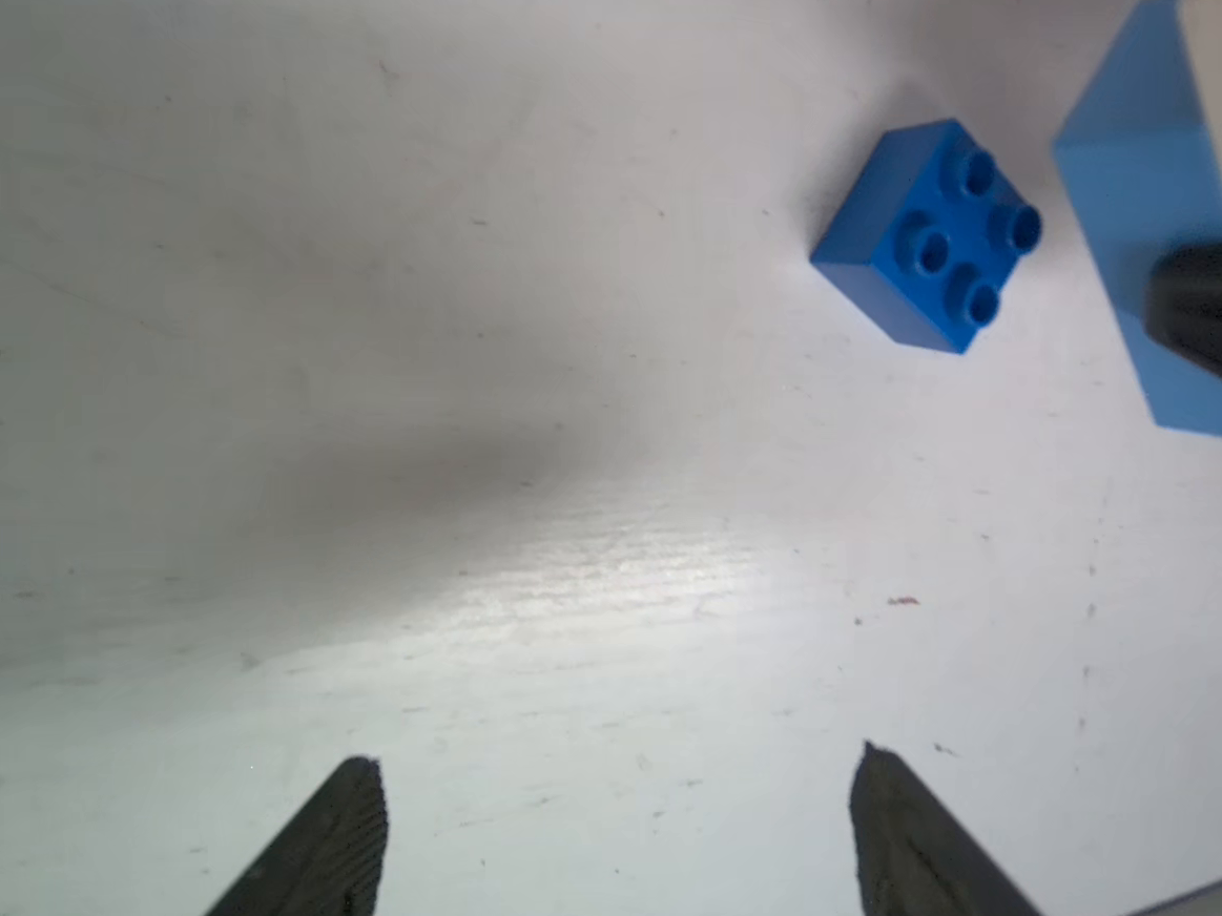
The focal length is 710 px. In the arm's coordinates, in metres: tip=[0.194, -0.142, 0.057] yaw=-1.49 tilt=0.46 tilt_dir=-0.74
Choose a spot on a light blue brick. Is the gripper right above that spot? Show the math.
Light blue brick: pixel (1156, 205)
Where the gripper would land: (542, 623)
Gap right in the image ≈ 0.078 m
Gap up in the image ≈ 0.074 m
Image right, in the arm's axes = (cos(yaw), sin(yaw)) = (cos(-1.49), sin(-1.49)) = (0.081, -0.997)
Image up, in the arm's axes = (-sin(yaw), cos(yaw)) = (0.997, 0.081)
Move = gap right × image right + gap up × image up = 0.078 × (0.081, -0.997) + 0.074 × (0.997, 0.081) = (0.080, -0.072) m
New position = tip + move = (0.194, -0.142) + (0.080, -0.072) = (0.274, -0.214) m
Distance to move = √(0.080² + (-0.072)²) = 0.108 m
Lined up (within 0.02 m)? 0.108 ≥ 0.02, so no
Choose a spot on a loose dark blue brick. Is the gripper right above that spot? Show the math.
Loose dark blue brick: pixel (928, 242)
Where the gripper would land: (542, 623)
Gap right in the image ≈ 0.070 m
Gap up in the image ≈ 0.071 m
Image right, in the arm's axes = (cos(yaw), sin(yaw)) = (cos(-1.49), sin(-1.49)) = (0.081, -0.997)
Image up, in the arm's axes = (-sin(yaw), cos(yaw)) = (0.997, 0.081)
Move = gap right × image right + gap up × image up = 0.070 × (0.081, -0.997) + 0.071 × (0.997, 0.081) = (0.076, -0.064) m
New position = tip + move = (0.194, -0.142) + (0.076, -0.064) = (0.270, -0.206) m
Distance to move = √(0.076² + (-0.064)²) = 0.099 m
Lined up (within 0.02 m)? 0.099 ≥ 0.02, so no
